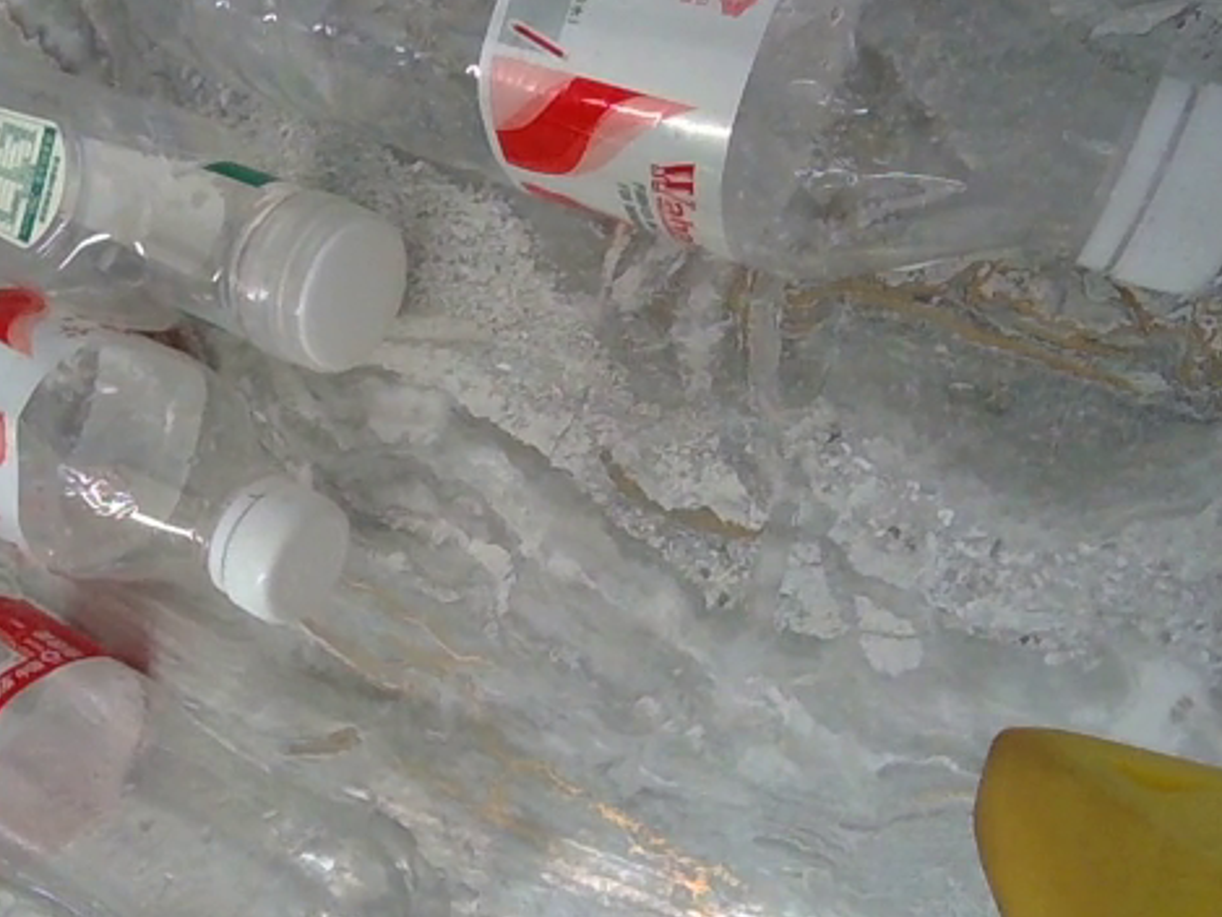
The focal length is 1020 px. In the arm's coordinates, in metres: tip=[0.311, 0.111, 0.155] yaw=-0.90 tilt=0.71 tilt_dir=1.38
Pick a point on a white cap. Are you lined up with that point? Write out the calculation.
White cap: at (1199, 128)
Where the gripper would land if lowered vertically: (801, 609)
Offset right in the picture: about 0.069 m
Offset up in the picture: about 0.078 m
Picture right, in the arm's axes = (cos(yaw), sin(yaw)) = (cos(-0.90), sin(-0.90)) = (0.622, -0.783)
Picture up, in the arm's axes = (-sin(yaw), cos(yaw)) = (0.783, 0.622)
Move = offset right * picture right + offset up * picture up = 0.069 * (0.622, -0.783) + 0.078 * (0.783, 0.622) = (0.104, -0.006) m
Goal = tip + move = (0.311, 0.111) + (0.104, -0.006) = (0.415, 0.105) m
Length of the move = sqrt(0.104^2 + (-0.006)^2) = 0.104 m
Lined up (within 0.02 m)? 0.104 >= 0.02, so no
